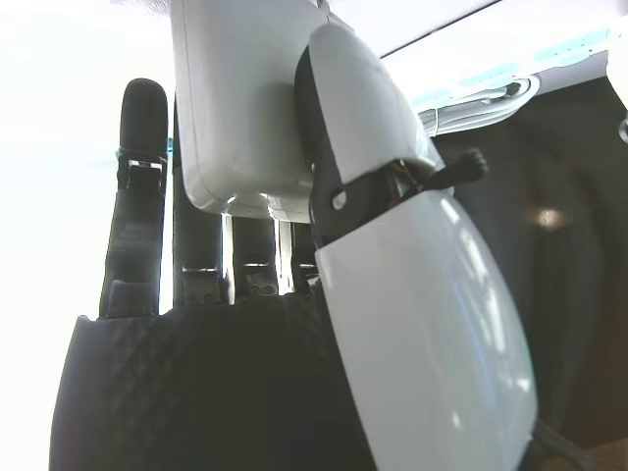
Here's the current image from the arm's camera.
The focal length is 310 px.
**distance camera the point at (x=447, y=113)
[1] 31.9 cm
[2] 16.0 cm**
[1] 31.9 cm

